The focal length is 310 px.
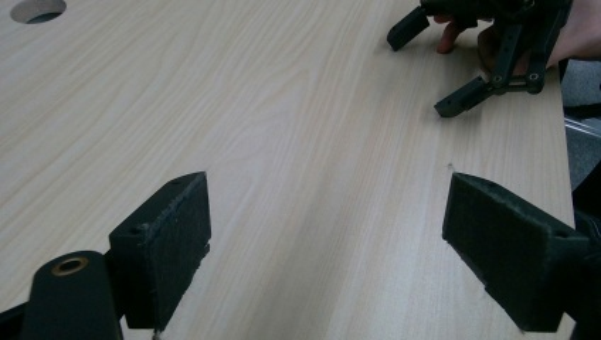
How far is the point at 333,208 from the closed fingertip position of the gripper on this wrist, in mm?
105

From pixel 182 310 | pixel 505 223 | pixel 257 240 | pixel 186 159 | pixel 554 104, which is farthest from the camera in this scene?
pixel 554 104

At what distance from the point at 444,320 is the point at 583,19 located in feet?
0.84

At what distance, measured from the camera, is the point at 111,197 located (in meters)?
0.21

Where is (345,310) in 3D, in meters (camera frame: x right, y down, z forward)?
(0.026, 0.083, 0.182)

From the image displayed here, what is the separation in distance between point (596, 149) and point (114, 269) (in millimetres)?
1656

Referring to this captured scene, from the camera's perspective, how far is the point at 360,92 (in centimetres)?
27.9

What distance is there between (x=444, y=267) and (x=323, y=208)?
0.09 meters

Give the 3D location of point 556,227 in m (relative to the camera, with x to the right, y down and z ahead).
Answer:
(0.054, 0.012, 0.065)

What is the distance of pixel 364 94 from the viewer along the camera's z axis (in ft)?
0.91

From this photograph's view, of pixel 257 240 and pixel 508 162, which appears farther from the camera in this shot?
pixel 508 162

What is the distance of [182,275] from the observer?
0.257ft

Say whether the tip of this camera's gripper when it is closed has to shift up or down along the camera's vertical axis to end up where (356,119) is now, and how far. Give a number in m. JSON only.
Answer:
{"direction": "up", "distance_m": 0.050}

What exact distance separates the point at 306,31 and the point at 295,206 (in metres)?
0.20

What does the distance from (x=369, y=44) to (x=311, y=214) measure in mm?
203

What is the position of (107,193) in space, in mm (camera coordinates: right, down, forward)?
(-133, 16, 209)

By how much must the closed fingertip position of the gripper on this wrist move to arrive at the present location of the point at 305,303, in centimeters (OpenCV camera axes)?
(-0.7, 7.2, 6.9)

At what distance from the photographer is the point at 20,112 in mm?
240

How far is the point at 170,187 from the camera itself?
0.278 ft

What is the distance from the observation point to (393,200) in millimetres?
223

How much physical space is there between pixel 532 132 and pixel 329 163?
187mm

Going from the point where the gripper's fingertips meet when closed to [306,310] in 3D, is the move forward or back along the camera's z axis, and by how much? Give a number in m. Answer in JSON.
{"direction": "forward", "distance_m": 0.066}

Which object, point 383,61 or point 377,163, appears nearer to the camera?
point 377,163

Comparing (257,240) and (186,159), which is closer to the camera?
(257,240)

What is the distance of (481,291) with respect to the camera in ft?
0.64

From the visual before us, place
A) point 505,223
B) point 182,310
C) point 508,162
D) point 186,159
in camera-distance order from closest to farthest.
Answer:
point 505,223, point 182,310, point 186,159, point 508,162

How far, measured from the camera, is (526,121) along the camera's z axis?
27.6 cm
